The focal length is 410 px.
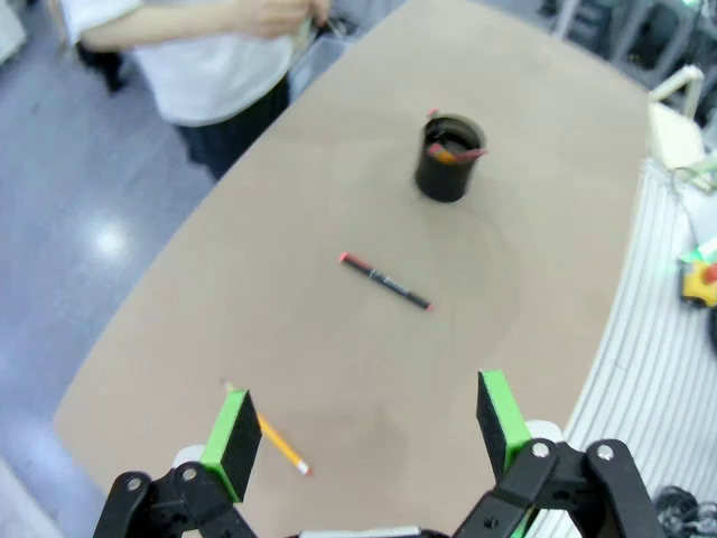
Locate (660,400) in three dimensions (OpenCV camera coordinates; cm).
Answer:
(55.9, 23.1, 59.8)

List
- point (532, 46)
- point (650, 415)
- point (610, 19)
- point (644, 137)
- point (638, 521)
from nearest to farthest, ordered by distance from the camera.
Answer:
point (638, 521) < point (650, 415) < point (644, 137) < point (532, 46) < point (610, 19)

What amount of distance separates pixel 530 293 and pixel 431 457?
0.257 meters

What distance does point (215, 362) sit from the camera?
491mm

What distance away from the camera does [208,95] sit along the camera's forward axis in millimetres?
663

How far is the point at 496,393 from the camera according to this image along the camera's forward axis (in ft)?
0.401

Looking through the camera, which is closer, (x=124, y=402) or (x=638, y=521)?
(x=638, y=521)

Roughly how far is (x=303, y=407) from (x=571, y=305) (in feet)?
1.279

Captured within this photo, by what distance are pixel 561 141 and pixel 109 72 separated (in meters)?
2.266

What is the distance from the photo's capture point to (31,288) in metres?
1.496

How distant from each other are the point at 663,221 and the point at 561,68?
15.95 inches

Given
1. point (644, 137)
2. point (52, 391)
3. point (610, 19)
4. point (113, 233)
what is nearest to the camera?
point (644, 137)

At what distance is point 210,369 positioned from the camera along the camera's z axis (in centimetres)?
48.7

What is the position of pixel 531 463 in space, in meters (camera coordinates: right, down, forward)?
(0.043, 0.047, 0.090)

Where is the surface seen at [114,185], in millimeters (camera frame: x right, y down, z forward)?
(-1211, -451, 1689)

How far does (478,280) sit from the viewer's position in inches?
21.09

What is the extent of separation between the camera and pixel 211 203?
0.574 meters

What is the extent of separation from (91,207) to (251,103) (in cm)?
141.5

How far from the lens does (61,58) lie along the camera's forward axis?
2.105 meters

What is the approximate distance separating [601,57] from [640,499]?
9.569 feet

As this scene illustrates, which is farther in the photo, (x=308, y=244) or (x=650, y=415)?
(x=650, y=415)

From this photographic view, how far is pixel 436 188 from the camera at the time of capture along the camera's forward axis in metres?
0.550

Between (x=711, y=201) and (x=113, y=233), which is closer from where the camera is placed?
(x=711, y=201)
